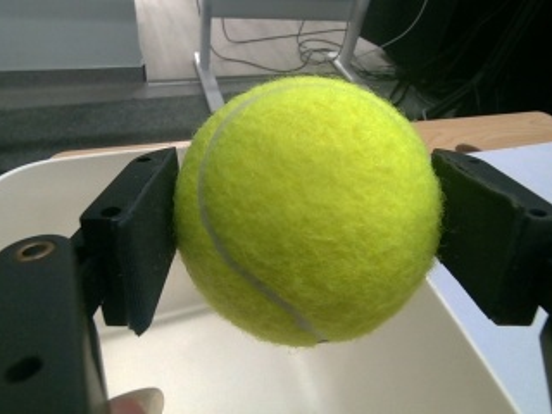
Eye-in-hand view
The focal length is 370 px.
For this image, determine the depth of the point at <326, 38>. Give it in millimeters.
2326 mm from the camera.
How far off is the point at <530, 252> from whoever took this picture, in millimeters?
I'd say 77 mm.
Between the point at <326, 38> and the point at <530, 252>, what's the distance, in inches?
98.5 in
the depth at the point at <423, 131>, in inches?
Looks like 22.1 in.
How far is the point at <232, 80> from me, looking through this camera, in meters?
That's 1.793 m.
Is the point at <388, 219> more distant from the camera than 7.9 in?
no
